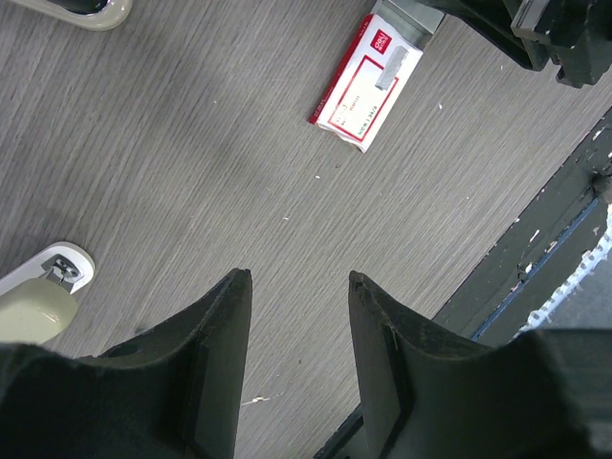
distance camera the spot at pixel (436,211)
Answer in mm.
286 millimetres
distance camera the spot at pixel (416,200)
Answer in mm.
276 millimetres
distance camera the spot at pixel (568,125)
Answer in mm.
286 millimetres
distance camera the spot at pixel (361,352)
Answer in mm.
114 millimetres
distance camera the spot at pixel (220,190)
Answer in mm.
232 millimetres
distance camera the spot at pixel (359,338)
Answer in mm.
117 millimetres
